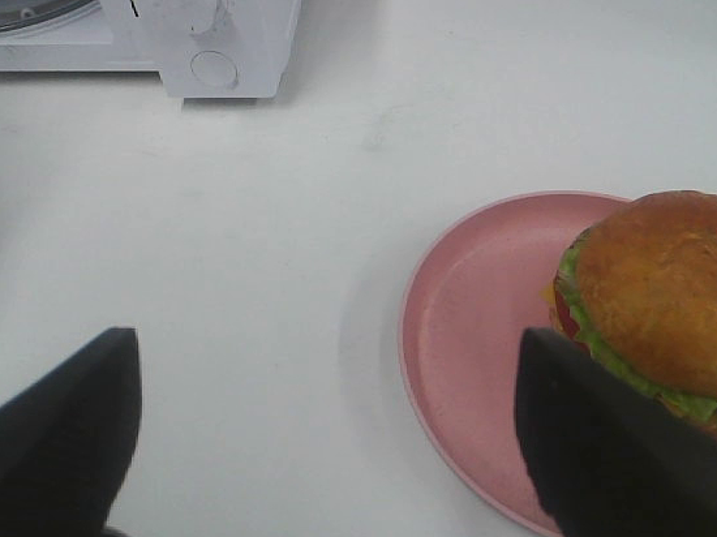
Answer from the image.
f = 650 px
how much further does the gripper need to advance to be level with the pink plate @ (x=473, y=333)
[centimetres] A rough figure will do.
Close to 23 centimetres.
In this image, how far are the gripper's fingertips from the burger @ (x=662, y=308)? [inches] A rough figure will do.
Approximately 8 inches.
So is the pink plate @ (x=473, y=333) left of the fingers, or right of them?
Right!
